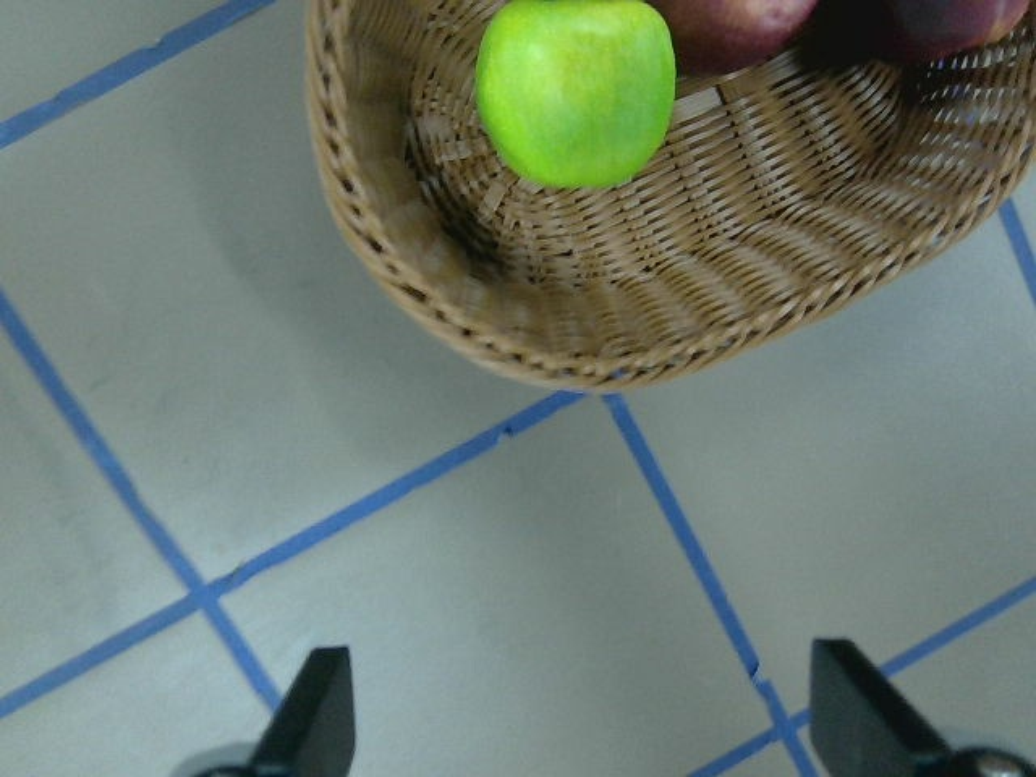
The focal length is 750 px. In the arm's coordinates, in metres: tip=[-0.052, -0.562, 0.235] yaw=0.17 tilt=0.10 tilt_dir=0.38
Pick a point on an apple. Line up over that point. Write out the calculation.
Apple: at (573, 73)
Going straight down, the gripper lands at: (499, 459)
Gap right in the image ≈ 0.020 m
Gap up in the image ≈ 0.155 m
Image right, in the arm's axes = (cos(yaw), sin(yaw)) = (cos(0.17), sin(0.17)) = (0.986, 0.169)
Image up, in the arm's axes = (-sin(yaw), cos(yaw)) = (-0.169, 0.986)
Move = gap right · image right + gap up · image up = 0.020 · (0.986, 0.169) + 0.155 · (-0.169, 0.986) = (-0.006, 0.156) m
New position = tip + move = (-0.052, -0.562) + (-0.006, 0.156) = (-0.058, -0.406) m
Length of the move = √((-0.006)² + 0.156²) = 0.156 m
Lined up to begin with (within 0.02 m)? 0.156 ≥ 0.02, so no
